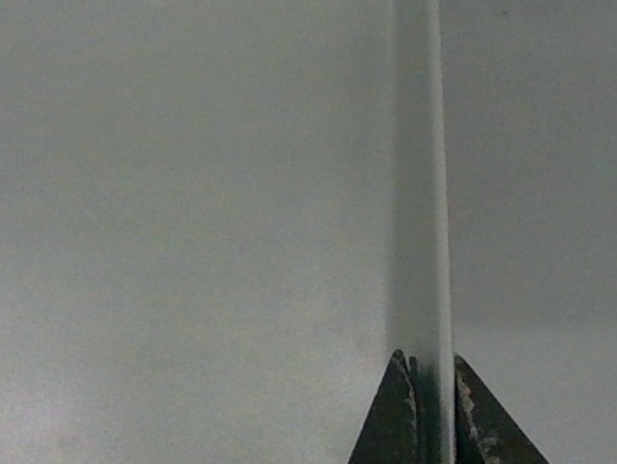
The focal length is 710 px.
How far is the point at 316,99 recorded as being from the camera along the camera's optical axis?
136mm

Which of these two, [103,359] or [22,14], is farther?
[22,14]

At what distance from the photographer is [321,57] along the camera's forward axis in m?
0.141

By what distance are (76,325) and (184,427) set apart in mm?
26

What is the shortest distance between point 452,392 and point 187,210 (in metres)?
0.060

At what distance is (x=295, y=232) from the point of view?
0.398 feet

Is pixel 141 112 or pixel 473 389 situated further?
pixel 141 112

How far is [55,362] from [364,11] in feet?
0.293

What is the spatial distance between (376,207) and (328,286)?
0.017m

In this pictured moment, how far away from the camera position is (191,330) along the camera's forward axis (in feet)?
0.375

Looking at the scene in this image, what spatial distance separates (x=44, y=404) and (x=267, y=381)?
35 mm

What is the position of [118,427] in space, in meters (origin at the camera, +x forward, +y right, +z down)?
(0.108, -0.028, 0.029)

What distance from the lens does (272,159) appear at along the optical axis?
130mm

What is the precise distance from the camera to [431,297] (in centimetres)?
9.9

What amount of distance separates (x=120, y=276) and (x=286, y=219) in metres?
0.029

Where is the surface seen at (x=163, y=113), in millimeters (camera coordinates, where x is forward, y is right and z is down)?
(139, -28, -23)

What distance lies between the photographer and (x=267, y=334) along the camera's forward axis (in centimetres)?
11.2

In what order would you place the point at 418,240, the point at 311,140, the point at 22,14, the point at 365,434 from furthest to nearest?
1. the point at 22,14
2. the point at 311,140
3. the point at 418,240
4. the point at 365,434

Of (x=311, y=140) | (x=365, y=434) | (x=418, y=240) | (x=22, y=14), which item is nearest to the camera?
(x=365, y=434)

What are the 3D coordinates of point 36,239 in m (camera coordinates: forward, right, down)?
(0.127, -0.048, 0.001)

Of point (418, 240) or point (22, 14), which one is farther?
point (22, 14)

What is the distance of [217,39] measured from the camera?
0.483 feet

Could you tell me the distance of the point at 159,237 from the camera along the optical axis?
0.409ft
